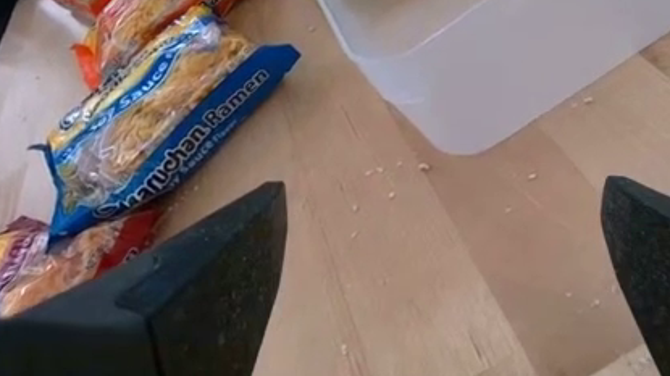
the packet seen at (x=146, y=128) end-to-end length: 0.125 m.
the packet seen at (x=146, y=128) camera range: 0.254 m.
